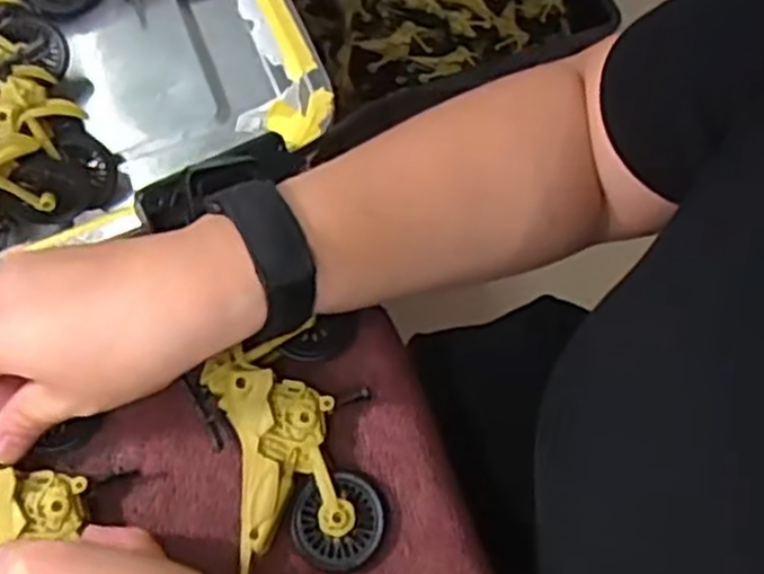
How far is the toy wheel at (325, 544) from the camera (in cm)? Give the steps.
Edges: (338, 471), (338, 573)
Actual size ≈ 4.1 cm
Size in the image = 573 - 471 = 102 px
Focal length ≈ 830 px
Depth = focal length · actual size / size in the image = 830 · 4.1 / 102 = 33.4 cm
